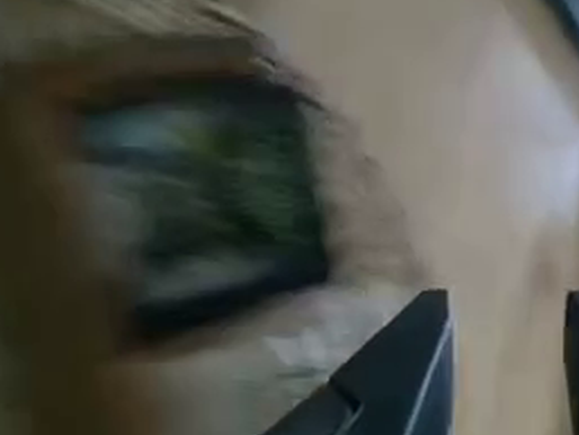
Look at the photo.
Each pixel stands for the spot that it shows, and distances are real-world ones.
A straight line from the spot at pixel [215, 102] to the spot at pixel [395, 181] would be 14 cm long.
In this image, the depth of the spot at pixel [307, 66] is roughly 34 cm.
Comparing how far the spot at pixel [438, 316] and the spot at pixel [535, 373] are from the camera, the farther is the spot at pixel [535, 373].
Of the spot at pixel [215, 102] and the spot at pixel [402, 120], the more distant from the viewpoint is the spot at pixel [402, 120].
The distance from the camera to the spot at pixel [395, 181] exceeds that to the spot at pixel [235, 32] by 6 cm.
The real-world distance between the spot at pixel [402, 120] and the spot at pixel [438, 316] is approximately 30 cm.
